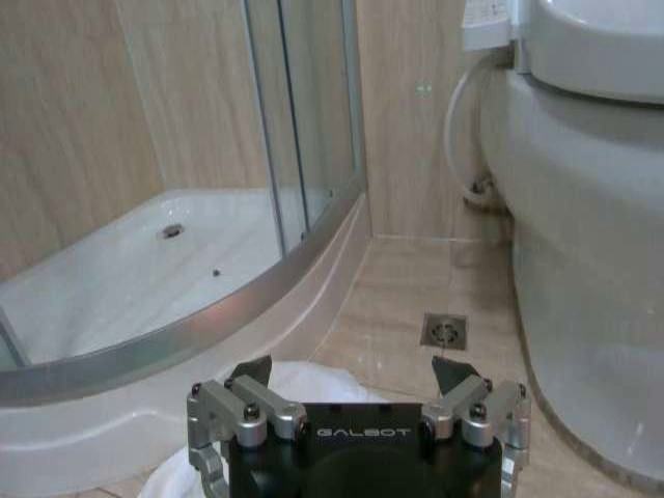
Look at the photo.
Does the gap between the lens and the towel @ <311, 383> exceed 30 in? no
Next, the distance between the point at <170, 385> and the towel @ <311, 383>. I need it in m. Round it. 0.27 m
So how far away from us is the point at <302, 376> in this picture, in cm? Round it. 56 cm
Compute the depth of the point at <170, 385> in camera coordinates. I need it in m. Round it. 0.61 m
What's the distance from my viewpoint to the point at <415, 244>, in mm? 1104 mm
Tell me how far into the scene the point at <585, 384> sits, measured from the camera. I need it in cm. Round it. 51 cm
